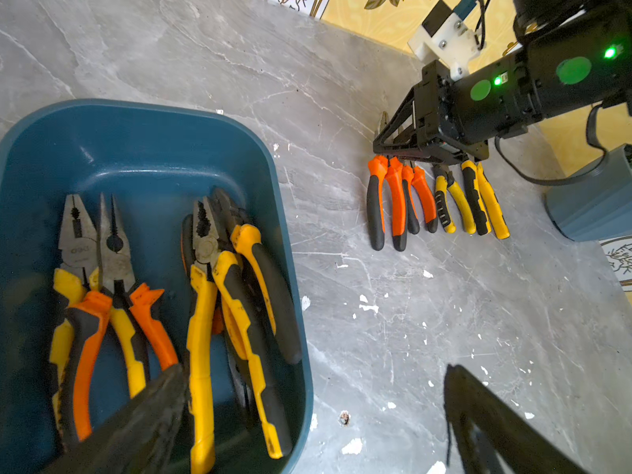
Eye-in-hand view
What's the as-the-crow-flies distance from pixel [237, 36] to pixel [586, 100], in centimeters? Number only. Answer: 36.5
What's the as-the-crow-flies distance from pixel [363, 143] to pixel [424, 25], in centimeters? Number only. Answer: 14.5
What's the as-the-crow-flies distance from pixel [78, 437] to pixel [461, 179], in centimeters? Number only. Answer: 49.6
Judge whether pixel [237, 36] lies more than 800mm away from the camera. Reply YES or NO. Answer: NO
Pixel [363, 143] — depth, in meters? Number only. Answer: 0.366
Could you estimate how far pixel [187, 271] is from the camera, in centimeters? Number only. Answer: 20.8
